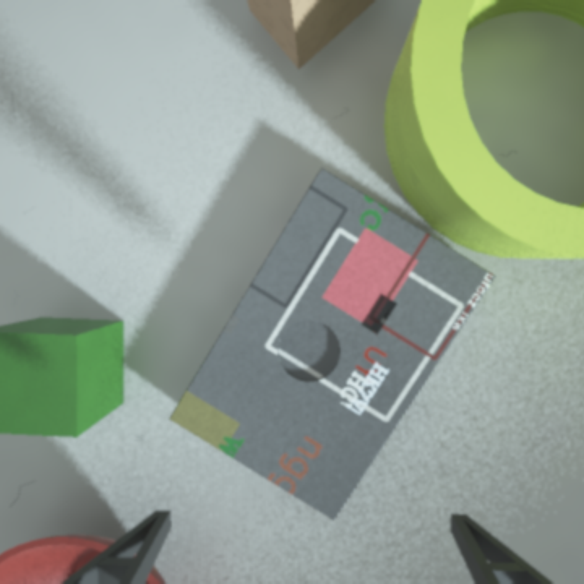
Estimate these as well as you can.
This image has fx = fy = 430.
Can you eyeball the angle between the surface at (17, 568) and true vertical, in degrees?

34°

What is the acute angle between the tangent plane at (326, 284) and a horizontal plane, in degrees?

0°

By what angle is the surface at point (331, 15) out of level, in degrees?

90°

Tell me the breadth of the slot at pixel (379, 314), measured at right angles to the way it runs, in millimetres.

7 mm

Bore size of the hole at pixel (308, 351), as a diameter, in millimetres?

22 mm

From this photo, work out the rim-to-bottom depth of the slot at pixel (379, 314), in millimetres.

9 mm

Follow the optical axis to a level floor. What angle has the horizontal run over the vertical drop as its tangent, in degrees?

6°

